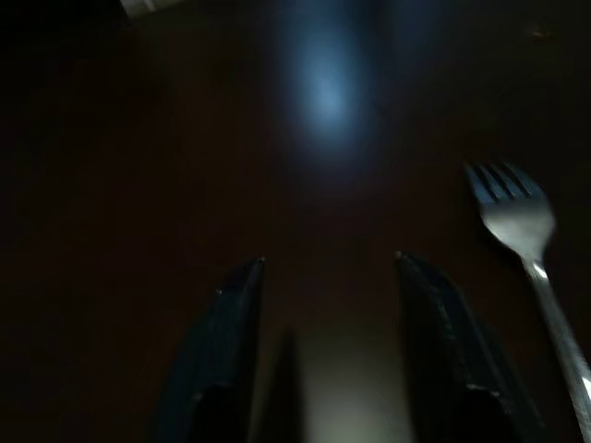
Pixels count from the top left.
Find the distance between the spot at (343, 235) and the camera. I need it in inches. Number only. 6
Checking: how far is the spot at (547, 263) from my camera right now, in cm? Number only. 14
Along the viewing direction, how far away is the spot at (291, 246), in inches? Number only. 7
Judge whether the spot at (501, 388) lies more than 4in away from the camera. no
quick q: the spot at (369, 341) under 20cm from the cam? yes
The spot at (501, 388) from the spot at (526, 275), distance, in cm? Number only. 8
